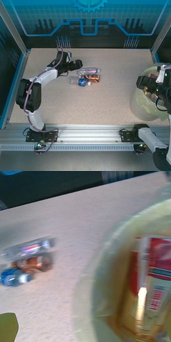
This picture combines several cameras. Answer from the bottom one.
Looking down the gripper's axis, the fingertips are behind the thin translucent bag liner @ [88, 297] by 6.1 centimeters.
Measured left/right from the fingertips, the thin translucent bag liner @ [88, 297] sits 0.2 centimeters to the left.
